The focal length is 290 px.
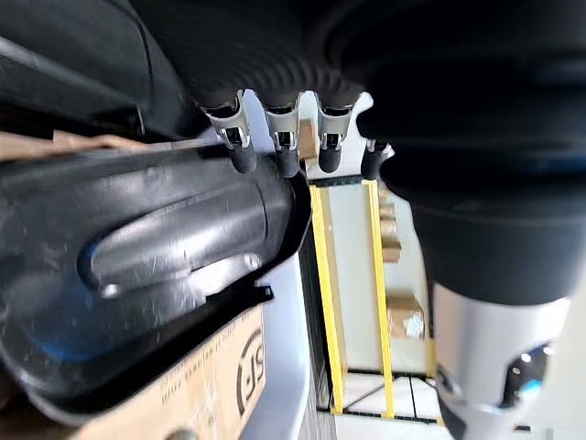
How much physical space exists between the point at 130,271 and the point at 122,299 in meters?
0.02

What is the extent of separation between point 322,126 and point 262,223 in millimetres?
159

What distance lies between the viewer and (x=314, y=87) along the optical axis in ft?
0.31

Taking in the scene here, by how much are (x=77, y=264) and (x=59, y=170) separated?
0.169 ft

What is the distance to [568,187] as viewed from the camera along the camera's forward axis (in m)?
0.06

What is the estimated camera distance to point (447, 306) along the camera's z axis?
79mm

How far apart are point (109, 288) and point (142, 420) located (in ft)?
0.29

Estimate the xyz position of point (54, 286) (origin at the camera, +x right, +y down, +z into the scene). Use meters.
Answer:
(-0.129, 0.026, 0.151)

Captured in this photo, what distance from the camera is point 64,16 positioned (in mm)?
176

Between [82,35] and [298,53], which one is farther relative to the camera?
[82,35]

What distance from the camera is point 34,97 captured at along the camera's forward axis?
166mm

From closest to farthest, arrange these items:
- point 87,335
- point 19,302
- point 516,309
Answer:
point 516,309 → point 19,302 → point 87,335

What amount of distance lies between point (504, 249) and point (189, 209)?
20.9 cm

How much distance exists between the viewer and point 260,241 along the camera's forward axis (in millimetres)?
295

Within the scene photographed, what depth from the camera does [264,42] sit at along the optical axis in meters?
0.07

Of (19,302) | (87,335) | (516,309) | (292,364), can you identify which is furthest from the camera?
(292,364)

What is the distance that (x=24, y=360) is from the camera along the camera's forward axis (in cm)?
13.6

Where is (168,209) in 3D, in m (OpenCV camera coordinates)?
(-0.095, -0.020, 0.208)

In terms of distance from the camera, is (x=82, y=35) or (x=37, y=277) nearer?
(x=37, y=277)

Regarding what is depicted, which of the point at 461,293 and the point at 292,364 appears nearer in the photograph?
the point at 461,293

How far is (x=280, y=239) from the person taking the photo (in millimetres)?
325

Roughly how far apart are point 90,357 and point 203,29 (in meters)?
0.18

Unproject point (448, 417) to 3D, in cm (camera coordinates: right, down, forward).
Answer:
(5.5, 6.7, 10.7)
